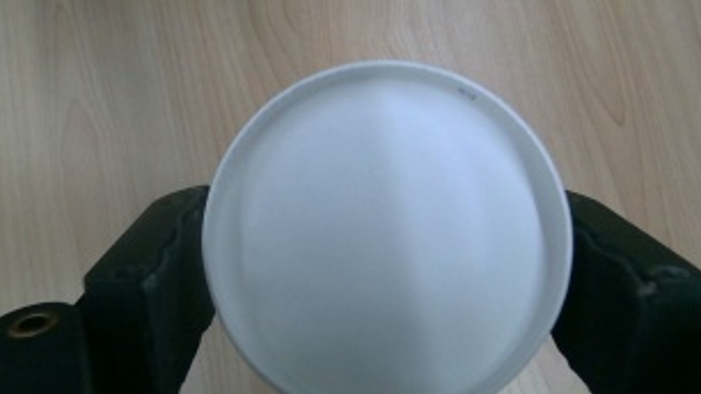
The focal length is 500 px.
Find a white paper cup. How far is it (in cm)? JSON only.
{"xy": [388, 232], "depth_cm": 8.0}
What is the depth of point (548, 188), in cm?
7.8
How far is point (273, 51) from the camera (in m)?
0.274
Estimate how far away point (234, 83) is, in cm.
27.3
